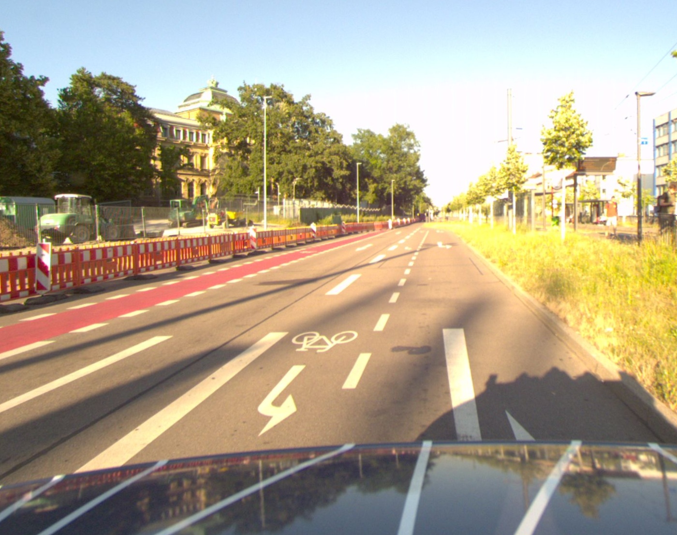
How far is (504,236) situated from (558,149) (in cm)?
883

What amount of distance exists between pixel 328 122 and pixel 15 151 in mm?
44745

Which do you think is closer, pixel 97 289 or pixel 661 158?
pixel 97 289

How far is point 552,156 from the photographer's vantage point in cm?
1411

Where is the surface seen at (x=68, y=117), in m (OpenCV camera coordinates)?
(-25.01, -14.67, 47.30)

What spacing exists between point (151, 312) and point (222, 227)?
35383mm

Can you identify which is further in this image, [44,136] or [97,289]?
[44,136]

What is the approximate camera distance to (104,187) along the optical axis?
155 feet

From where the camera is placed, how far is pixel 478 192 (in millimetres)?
42313

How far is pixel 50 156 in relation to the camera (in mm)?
43462

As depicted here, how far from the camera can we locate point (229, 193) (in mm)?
80324

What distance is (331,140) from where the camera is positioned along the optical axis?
230ft

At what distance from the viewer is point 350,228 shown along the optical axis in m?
46.2

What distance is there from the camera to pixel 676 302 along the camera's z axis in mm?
5927

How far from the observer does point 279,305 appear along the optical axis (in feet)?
30.2

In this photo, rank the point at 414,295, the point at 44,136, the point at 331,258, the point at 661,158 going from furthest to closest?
the point at 661,158
the point at 44,136
the point at 331,258
the point at 414,295

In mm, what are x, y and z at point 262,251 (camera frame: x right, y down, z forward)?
(-3706, -948, 24952)

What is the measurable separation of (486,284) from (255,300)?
5.15 meters

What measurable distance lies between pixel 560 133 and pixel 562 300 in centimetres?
938

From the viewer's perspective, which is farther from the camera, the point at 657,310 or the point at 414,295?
the point at 414,295

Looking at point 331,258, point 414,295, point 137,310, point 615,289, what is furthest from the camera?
point 331,258

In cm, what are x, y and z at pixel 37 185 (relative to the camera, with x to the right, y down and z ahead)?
(-2538, -755, 4429)

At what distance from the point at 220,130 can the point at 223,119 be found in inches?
68.1
